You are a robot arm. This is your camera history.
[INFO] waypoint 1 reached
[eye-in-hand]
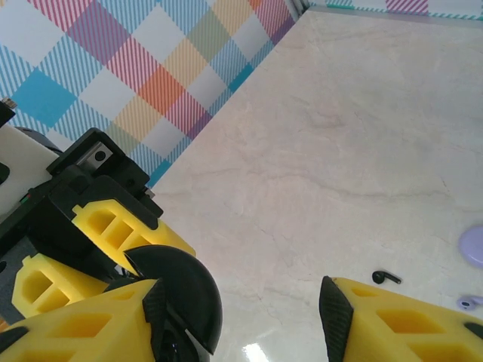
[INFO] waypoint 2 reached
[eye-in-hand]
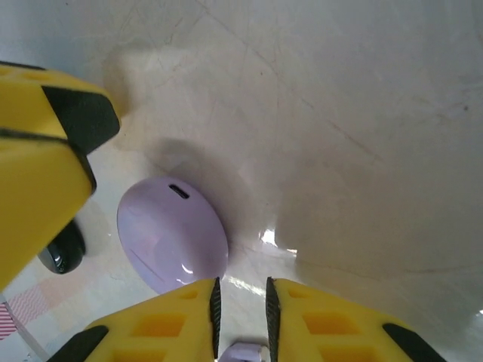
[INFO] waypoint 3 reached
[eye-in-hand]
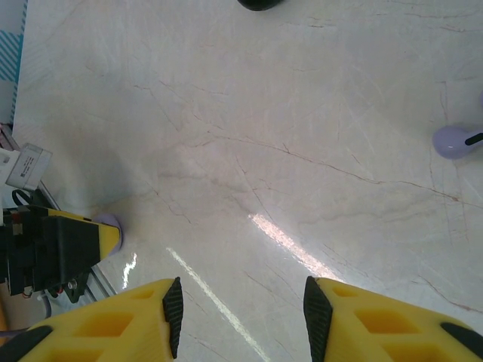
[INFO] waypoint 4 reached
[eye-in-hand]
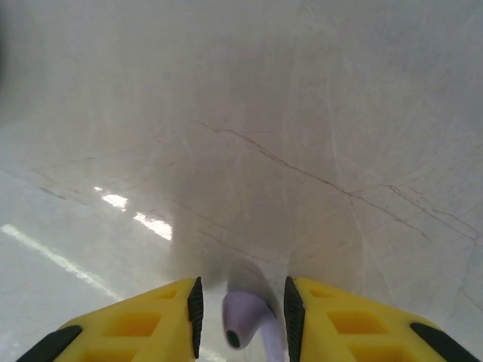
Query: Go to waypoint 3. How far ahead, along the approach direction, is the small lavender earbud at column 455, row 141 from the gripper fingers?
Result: 61 mm.
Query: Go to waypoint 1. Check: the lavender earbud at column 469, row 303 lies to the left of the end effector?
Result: No.
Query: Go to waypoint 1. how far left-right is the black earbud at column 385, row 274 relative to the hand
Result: Right 187 mm.
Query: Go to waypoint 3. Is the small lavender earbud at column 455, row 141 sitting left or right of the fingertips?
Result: Right.
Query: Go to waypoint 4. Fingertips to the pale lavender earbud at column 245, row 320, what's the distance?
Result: 8 mm.
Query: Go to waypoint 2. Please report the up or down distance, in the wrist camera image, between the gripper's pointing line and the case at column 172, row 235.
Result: Up 16 mm.
